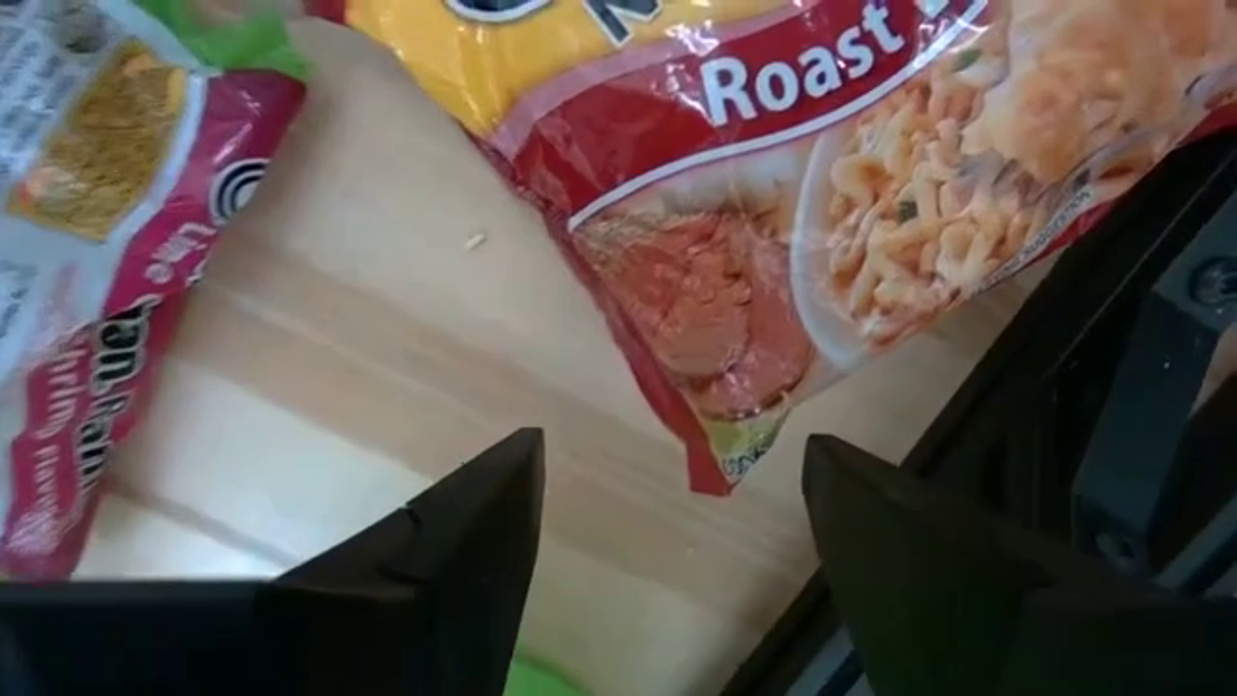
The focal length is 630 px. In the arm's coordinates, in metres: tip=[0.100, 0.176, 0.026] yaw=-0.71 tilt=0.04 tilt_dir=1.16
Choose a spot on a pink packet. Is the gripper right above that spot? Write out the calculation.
Pink packet: pixel (97, 290)
Spot straight below the gripper: (677, 436)
Offset right in the image ≈ -0.104 m
Offset up in the image ≈ 0.026 m
Image right, in the arm's axes = (cos(yaw), sin(yaw)) = (cos(-0.71), sin(-0.71)) = (0.758, -0.652)
Image up, in the arm's axes = (-sin(yaw), cos(yaw)) = (0.652, 0.758)
Move = offset right · image right + offset up · image up = -0.104 · (0.758, -0.652) + 0.026 · (0.652, 0.758) = (-0.062, 0.088) m
Target = tip + move = (0.100, 0.176) + (-0.062, 0.088) = (0.038, 0.264) m
Length of the move = √((-0.062)² + 0.088²) = 0.108 m
Lined up (within 0.02 m)? 0.108 ≥ 0.02, so no
